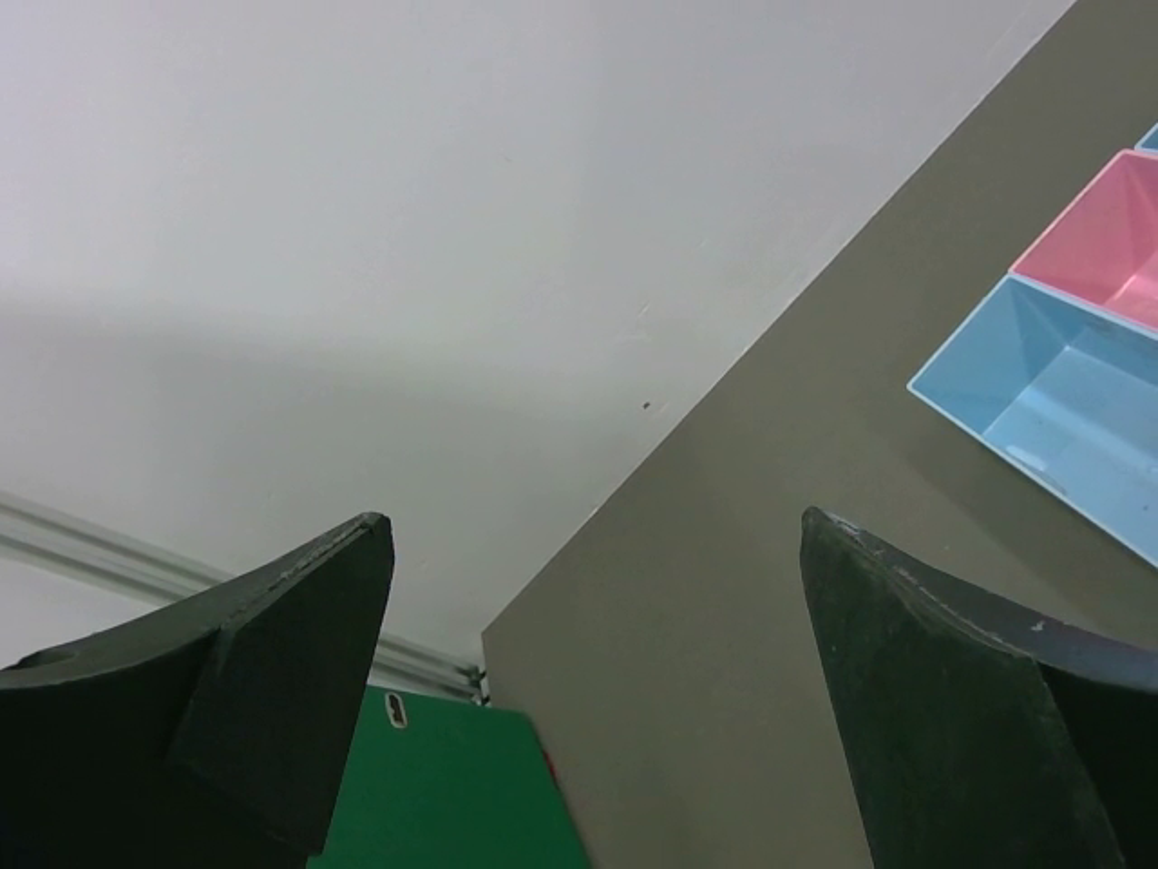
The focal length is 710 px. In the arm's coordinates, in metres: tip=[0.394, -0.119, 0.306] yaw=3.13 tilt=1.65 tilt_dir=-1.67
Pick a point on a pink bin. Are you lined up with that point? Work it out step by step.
Pink bin: at (1106, 245)
Spot straight below the gripper: (1120, 839)
Gap right in the image ~ 0.133 m
Gap up in the image ~ 0.238 m
Image right, in the arm's axes = (cos(yaw), sin(yaw)) = (cos(3.13), sin(3.13)) = (-1.000, 0.012)
Image up, in the arm's axes = (-sin(yaw), cos(yaw)) = (-0.012, -1.000)
Move = gap right * image right + gap up * image up = 0.133 * (-1.000, 0.012) + 0.238 * (-0.012, -1.000) = (-0.136, -0.236) m
New position = tip + move = (0.394, -0.119) + (-0.136, -0.236) = (0.258, -0.355) m
Distance to move = sqrt((-0.136)**2 + (-0.236)**2) = 0.272 m
Lined up (within 0.02 m)? 0.272 >= 0.02, so no
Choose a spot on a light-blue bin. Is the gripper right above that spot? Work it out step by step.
Light-blue bin: at (1068, 426)
Spot straight below the gripper: (1120, 839)
Gap right in the image ~ 0.070 m, ignoring height (the point only appears left of the landing spot because of the viewpoint)
Gap up in the image ~ 0.176 m
Image right, in the arm's axes = (cos(yaw), sin(yaw)) = (cos(3.13), sin(3.13)) = (-1.000, 0.012)
Image up, in the arm's axes = (-sin(yaw), cos(yaw)) = (-0.012, -1.000)
Move = gap right * image right + gap up * image up = 0.070 * (-1.000, 0.012) + 0.176 * (-0.012, -1.000) = (-0.072, -0.175) m
New position = tip + move = (0.394, -0.119) + (-0.072, -0.175) = (0.322, -0.294) m
Distance to move = sqrt((-0.072)**2 + (-0.175)**2) = 0.189 m
Lined up (within 0.02 m)? 0.189 >= 0.02, so no
